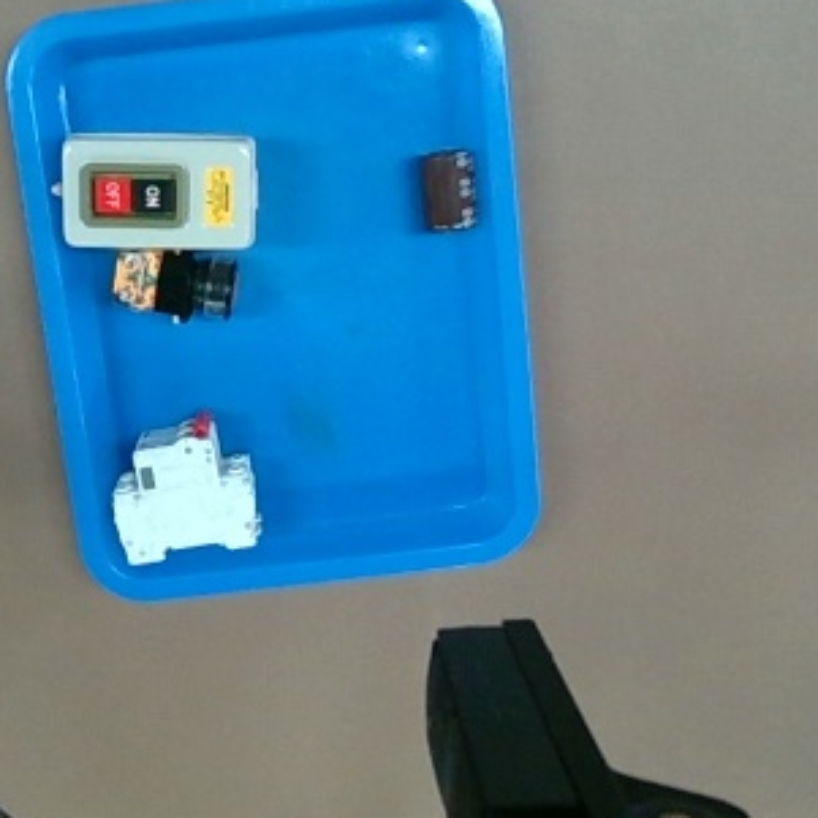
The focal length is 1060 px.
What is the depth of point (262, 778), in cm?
66.4
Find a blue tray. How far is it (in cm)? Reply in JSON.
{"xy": [362, 368], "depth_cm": 61.1}
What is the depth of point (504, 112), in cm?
55.9
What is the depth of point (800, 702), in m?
0.653
